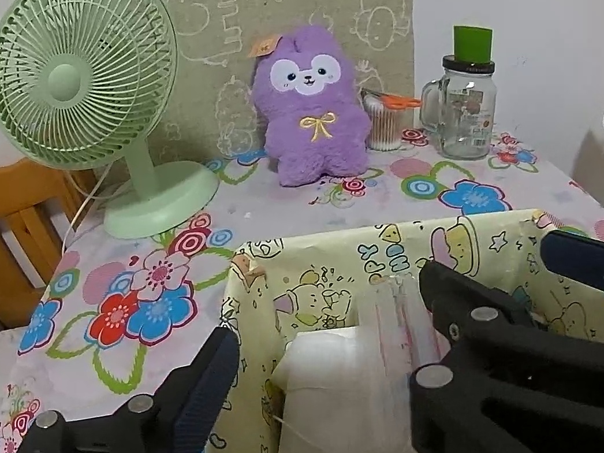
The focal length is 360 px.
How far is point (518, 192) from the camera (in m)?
0.401
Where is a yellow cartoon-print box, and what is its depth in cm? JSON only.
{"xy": [401, 240], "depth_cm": 20.3}
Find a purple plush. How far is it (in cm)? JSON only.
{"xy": [311, 107], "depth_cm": 40.5}
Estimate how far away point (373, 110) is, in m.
0.472
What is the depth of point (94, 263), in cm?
34.2
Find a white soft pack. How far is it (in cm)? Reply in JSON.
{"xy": [343, 413], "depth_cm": 14.9}
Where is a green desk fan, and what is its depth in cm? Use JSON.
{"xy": [83, 67], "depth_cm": 21.7}
